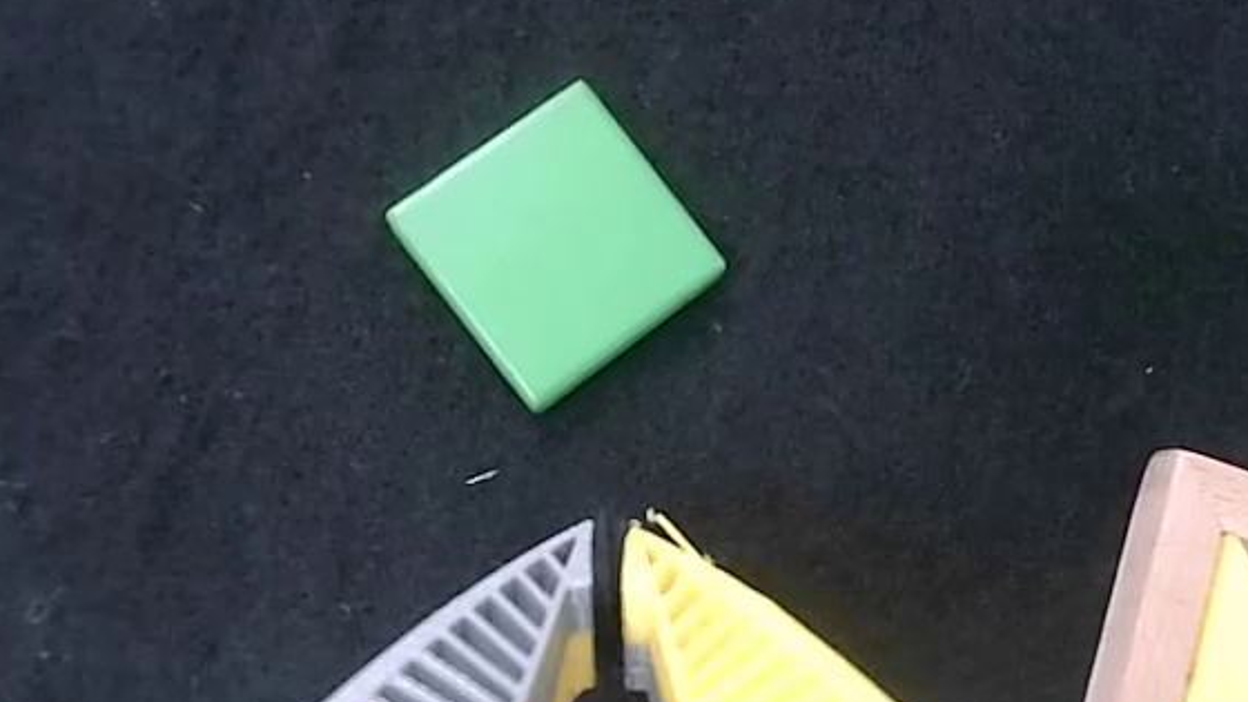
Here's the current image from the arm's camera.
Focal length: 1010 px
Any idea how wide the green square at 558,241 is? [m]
0.035 m
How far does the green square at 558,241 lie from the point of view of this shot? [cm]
14.4 cm
